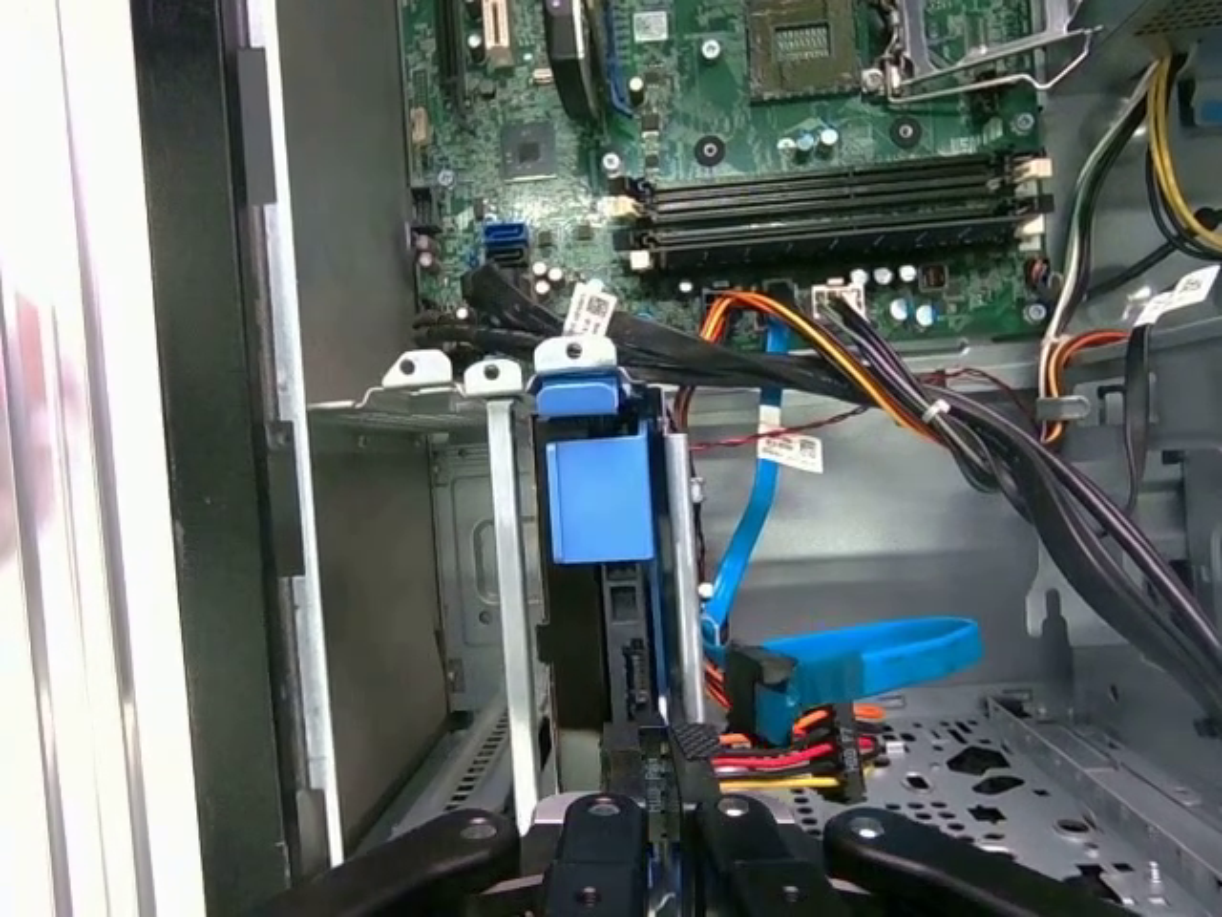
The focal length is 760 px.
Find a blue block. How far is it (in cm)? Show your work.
Pixel: (600, 495)
Endpoints: (596, 439), (604, 559)
Apparent size = sqrt((604 - 596)^2 + (559 - 439)^2) = 120 px
Actual size ≈ 2.5 cm
Depth = focal length * actual size / apparent size = 760 * 2.5 / 120 = 15.8 cm
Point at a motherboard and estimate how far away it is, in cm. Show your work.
Pixel: (663, 151)
Endpoints: (411, 170), (1047, 170)
Apparent size = 1047 - 411 = 636 px
Actual size ≈ 23.9 cm
Depth = focal length * actual size / apparent size = 760 * 23.9 / 636 = 28.6 cm
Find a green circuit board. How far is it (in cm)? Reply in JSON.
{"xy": [472, 170], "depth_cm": 30.2}
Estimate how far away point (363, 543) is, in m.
0.234
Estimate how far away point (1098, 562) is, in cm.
18.9
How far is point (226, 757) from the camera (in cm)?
15.0
